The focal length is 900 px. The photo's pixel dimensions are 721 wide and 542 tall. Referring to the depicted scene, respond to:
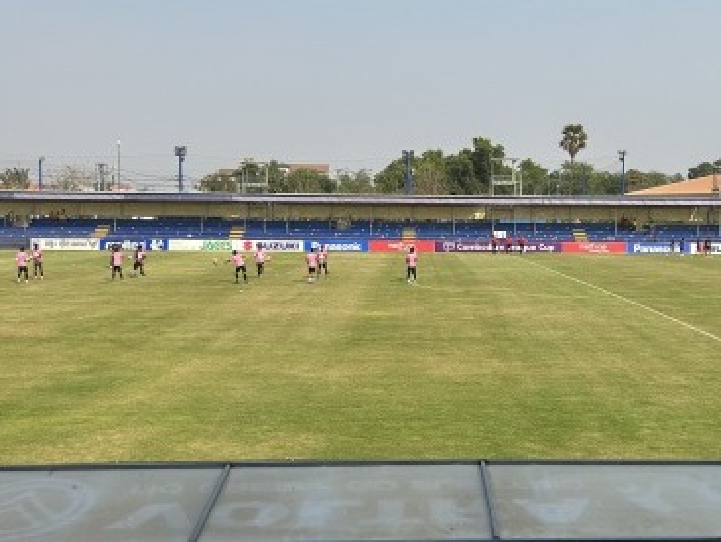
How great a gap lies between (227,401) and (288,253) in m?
57.0

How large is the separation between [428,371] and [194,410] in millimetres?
5940

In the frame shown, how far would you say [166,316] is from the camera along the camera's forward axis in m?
31.2

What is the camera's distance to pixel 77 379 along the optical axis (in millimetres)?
20509

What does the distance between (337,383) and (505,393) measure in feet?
12.1

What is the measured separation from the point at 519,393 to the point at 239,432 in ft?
19.8

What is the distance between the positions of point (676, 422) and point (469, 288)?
25553 mm

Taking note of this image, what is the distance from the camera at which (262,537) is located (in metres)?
5.31

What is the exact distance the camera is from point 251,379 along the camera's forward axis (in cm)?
2037

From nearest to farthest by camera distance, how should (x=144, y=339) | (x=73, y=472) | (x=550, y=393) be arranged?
1. (x=73, y=472)
2. (x=550, y=393)
3. (x=144, y=339)

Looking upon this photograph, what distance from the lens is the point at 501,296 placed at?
124 ft

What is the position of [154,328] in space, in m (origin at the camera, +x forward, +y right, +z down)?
(28.37, -6.25, 1.74)

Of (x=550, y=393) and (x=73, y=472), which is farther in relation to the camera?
(x=550, y=393)

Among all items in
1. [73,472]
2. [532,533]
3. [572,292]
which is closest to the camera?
[532,533]

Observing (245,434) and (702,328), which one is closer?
(245,434)

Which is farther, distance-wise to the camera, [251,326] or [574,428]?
[251,326]

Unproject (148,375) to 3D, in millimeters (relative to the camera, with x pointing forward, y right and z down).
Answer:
(20859, -4719, 2340)

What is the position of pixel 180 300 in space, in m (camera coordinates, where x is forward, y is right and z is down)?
(36.24, -7.02, 1.15)

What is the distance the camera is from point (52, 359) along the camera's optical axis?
23003mm

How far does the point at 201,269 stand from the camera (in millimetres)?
54448

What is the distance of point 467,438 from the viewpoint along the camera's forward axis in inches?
586

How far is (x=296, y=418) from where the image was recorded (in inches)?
653

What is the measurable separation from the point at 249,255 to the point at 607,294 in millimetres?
36214
